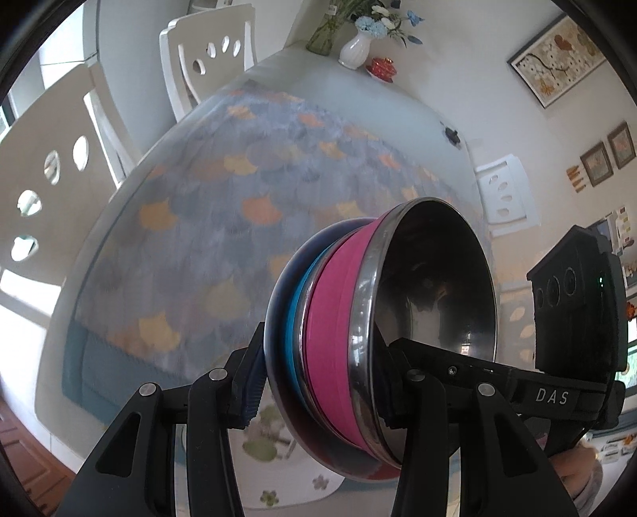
### Depth estimate for the small red dish near x=383, y=68, please. Use cm. Digits only.
60

### Estimate, in the real 3D scene, the distance from the surface at x=468, y=405 to the patterned cloth near x=223, y=223. Use cm. Digits only.
30

### Give the depth of the patterned cloth near x=223, y=223 relative to the camera. Use cm. Digits only.
28

### The surface at x=494, y=230 — depth, in cm? Digits only.
62

### How far does the surface at x=435, y=158 lie from the point of view of this shot, in cm? Digits only.
57

### camera to the surface at x=471, y=181 distance pls
Use cm. Digits only.
64

### Depth reading at the surface at x=296, y=448, in cm? Digits only.
21

